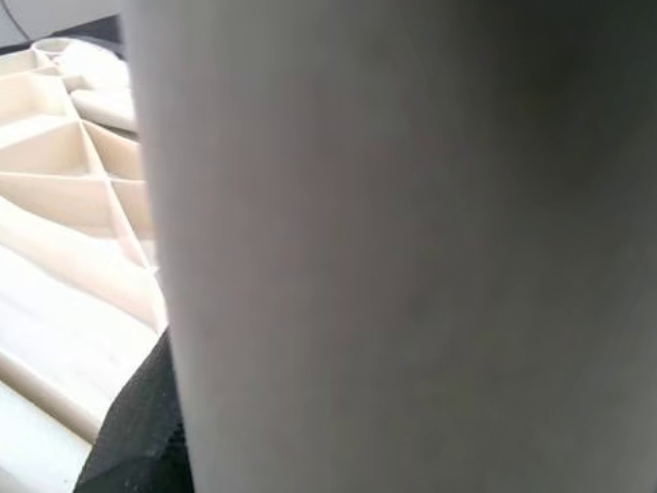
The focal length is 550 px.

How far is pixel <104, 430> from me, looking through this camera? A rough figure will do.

7cm

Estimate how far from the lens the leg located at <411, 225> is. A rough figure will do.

5cm

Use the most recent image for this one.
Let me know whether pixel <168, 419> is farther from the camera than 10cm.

no

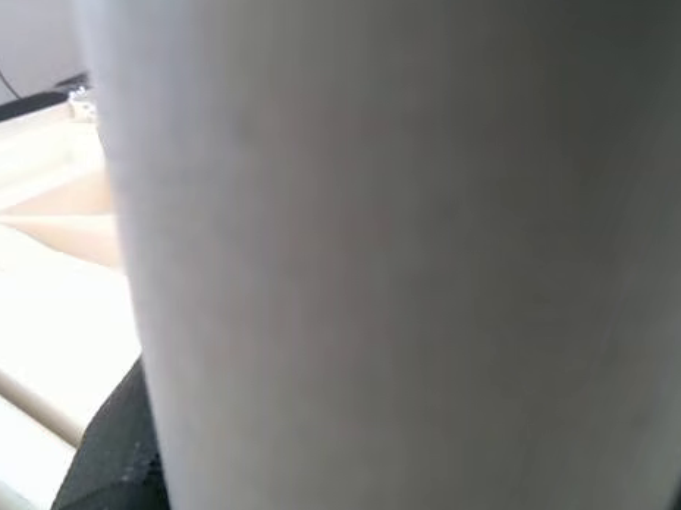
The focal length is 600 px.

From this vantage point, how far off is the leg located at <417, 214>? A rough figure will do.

5cm

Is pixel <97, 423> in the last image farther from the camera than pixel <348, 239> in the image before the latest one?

yes

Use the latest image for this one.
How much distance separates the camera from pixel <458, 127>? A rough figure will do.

4cm

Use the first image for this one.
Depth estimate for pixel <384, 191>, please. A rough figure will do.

5cm

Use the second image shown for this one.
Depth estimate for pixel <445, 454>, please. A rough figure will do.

6cm

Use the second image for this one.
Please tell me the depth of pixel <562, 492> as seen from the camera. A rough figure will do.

6cm

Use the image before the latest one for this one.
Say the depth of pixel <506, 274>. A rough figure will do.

5cm

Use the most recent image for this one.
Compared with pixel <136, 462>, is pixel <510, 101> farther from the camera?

no

